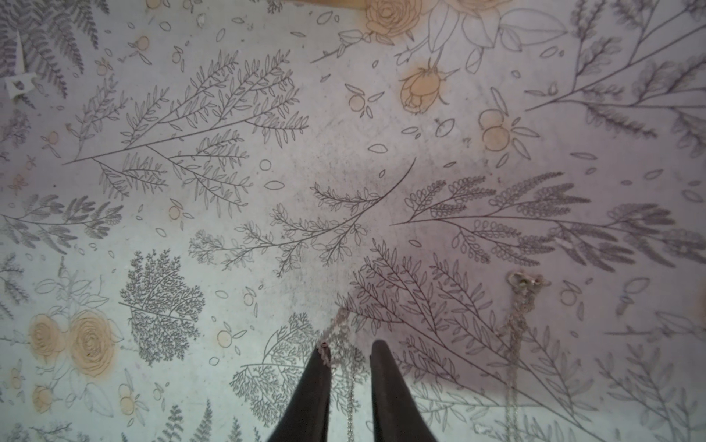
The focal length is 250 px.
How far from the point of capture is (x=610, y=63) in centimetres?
10.0

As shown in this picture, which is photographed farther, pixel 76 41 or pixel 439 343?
pixel 76 41

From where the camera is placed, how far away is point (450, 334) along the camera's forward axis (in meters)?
0.11

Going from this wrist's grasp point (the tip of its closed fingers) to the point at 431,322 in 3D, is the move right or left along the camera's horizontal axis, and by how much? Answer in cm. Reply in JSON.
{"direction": "right", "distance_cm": 3.8}

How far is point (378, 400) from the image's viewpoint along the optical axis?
0.07 meters

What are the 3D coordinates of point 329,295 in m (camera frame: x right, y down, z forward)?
(-0.009, 0.037, 0.120)

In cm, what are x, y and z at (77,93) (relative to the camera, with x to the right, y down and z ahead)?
(-15.7, -6.5, 14.1)

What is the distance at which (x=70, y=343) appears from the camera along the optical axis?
0.480 feet

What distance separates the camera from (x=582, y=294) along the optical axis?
0.10 metres

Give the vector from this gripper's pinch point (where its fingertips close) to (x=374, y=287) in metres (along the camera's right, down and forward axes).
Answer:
(0.012, -0.018, 0.022)

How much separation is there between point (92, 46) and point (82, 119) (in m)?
0.04

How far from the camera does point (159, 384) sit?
0.451 feet

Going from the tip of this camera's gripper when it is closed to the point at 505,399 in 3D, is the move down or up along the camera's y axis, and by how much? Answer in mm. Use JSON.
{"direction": "down", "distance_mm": 25}

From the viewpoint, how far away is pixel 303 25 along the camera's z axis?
0.394 ft

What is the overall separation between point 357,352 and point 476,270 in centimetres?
6.6

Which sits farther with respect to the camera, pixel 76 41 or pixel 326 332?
pixel 76 41

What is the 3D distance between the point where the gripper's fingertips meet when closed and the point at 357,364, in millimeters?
29

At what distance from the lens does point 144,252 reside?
13.8cm

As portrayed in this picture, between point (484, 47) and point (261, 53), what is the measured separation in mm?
105

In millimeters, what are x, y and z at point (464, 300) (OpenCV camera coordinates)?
(53, 36, 112)

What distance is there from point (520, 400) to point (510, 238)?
0.07 m

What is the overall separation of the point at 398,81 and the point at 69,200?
19.7cm

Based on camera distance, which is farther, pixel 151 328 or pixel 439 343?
pixel 151 328

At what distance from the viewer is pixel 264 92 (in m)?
0.12

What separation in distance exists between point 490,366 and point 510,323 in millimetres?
20
